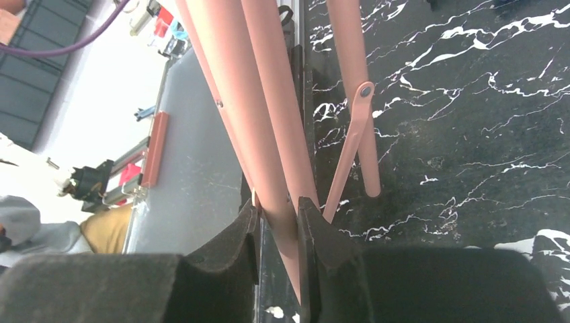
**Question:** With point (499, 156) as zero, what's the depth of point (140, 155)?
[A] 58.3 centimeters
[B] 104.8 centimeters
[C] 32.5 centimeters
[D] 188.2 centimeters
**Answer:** [A] 58.3 centimeters

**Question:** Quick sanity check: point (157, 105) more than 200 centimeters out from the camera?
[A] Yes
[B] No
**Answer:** [B] No

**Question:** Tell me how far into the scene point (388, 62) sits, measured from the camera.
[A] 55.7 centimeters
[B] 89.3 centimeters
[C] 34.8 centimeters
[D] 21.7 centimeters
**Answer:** [C] 34.8 centimeters

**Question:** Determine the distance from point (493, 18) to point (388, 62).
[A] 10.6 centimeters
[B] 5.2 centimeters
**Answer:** [A] 10.6 centimeters

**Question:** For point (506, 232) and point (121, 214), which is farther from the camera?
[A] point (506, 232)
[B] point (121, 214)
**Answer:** [B] point (121, 214)

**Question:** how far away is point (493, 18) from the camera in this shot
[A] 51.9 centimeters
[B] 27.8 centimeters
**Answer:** [B] 27.8 centimeters

